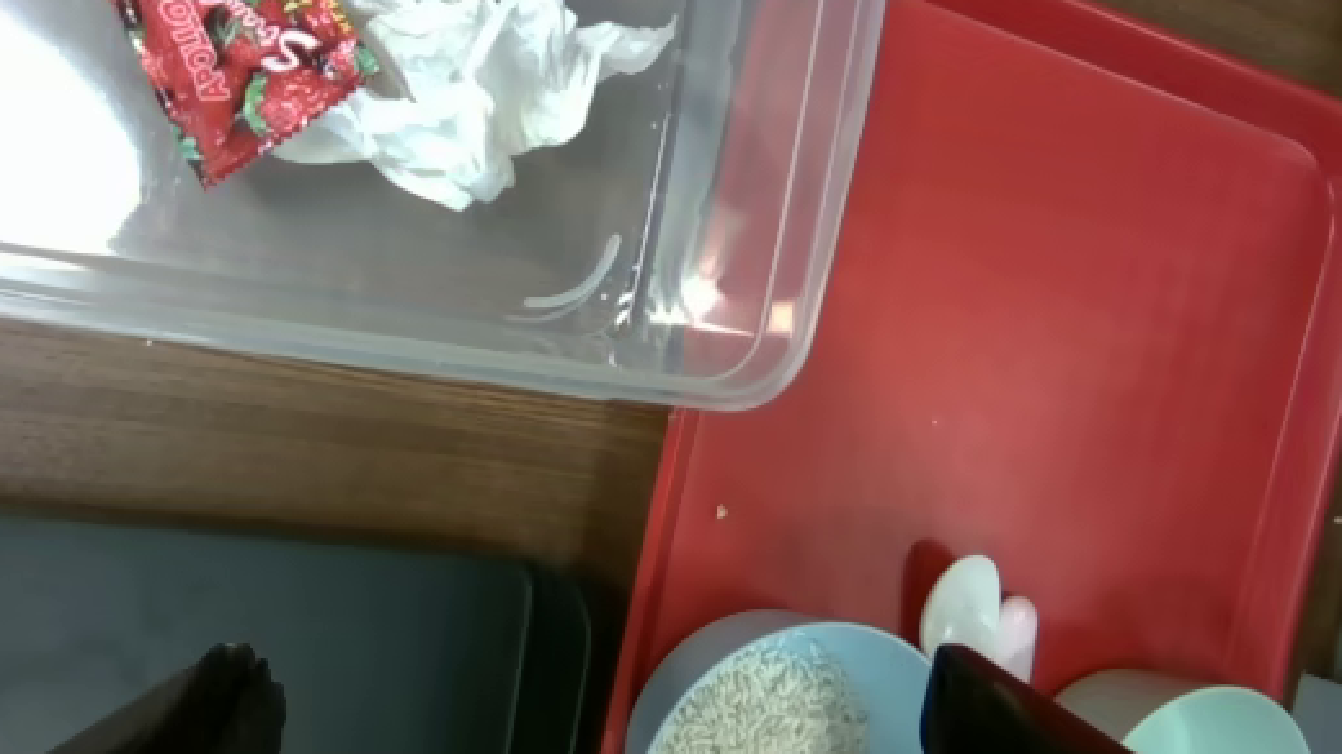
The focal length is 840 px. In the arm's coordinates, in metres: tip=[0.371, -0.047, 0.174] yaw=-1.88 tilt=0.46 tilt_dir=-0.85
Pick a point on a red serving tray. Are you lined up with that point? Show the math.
Red serving tray: at (1069, 398)
Where the gripper would land: (459, 459)
Gap right in the image ≈ 0.238 m
Gap up in the image ≈ 0.016 m
Image right, in the arm's axes = (cos(yaw), sin(yaw)) = (cos(-1.88), sin(-1.88)) = (-0.304, -0.953)
Image up, in the arm's axes = (-sin(yaw), cos(yaw)) = (0.953, -0.304)
Move = gap right * image right + gap up * image up = 0.238 * (-0.304, -0.953) + 0.016 * (0.953, -0.304) = (-0.057, -0.232) m
New position = tip + move = (0.371, -0.047) + (-0.057, -0.232) = (0.314, -0.279) m
Distance to move = sqrt((-0.057)^2 + (-0.232)^2) = 0.239 m
Lined up (within 0.02 m)? 0.239 >= 0.02, so no
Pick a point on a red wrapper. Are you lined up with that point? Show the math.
Red wrapper: at (254, 58)
Where the gripper would land: (459, 459)
Gap right in the image ≈ -0.055 m
Gap up in the image ≈ 0.110 m
Image right, in the arm's axes = (cos(yaw), sin(yaw)) = (cos(-1.88), sin(-1.88)) = (-0.304, -0.953)
Image up, in the arm's axes = (-sin(yaw), cos(yaw)) = (0.953, -0.304)
Move = gap right * image right + gap up * image up = -0.055 * (-0.304, -0.953) + 0.110 * (0.953, -0.304) = (0.122, 0.019) m
New position = tip + move = (0.371, -0.047) + (0.122, 0.019) = (0.493, -0.028) m
Distance to move = sqrt(0.122^2 + 0.019^2) = 0.123 m
Lined up (within 0.02 m)? 0.123 >= 0.02, so no
